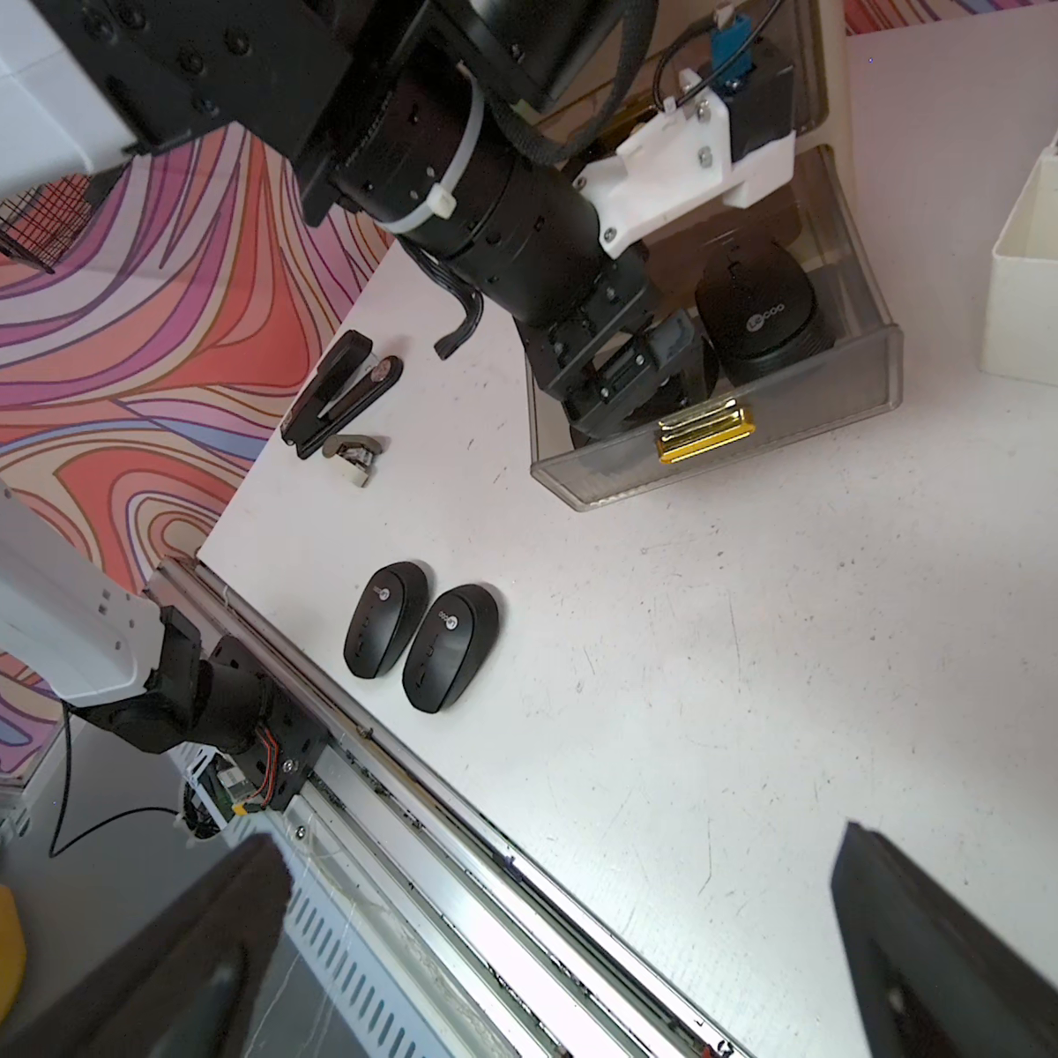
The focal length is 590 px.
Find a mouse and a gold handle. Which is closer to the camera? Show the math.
Mouse: pixel (464, 619), depth ≈ 44.8 cm
Gold handle: pixel (693, 431), depth ≈ 33.1 cm
Comparison: 33.1 < 44.8
Answer: gold handle
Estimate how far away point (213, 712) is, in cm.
48.2
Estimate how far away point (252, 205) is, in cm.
70.4
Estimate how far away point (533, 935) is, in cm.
36.8
